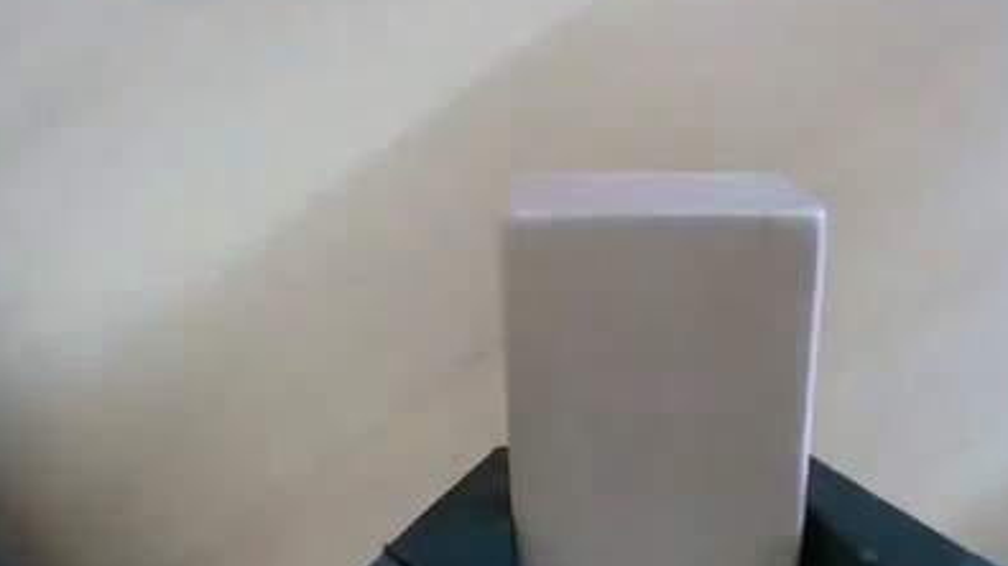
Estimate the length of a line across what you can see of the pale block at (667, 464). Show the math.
Actual size ≈ 2.9 cm
Edges: (511, 464), (805, 464)
Size in the image = 805 - 511 = 294 px
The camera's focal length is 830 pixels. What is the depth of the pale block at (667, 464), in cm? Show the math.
Depth = focal length * actual size / size in the image = 830 * 2.9 / 294 = 8.2 cm
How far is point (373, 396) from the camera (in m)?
0.182
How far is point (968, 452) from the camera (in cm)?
18.9
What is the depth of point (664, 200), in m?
0.082
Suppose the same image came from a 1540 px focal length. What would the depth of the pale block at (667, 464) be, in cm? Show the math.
Depth = focal length * actual size / size in the image = 1540 * 2.9 / 294 = 15.2 cm
